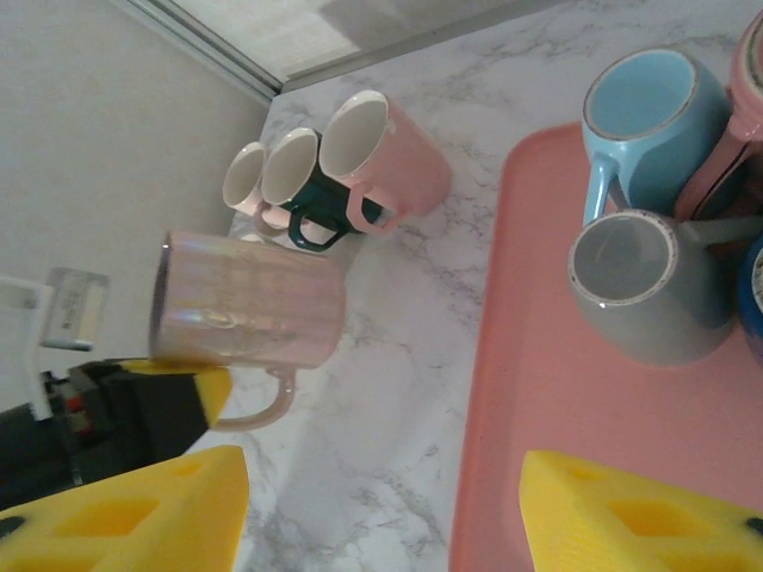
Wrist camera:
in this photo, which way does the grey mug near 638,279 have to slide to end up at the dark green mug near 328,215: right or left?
left
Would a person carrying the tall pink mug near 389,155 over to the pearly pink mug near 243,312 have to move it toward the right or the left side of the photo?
left
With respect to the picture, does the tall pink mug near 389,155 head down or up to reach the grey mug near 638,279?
down
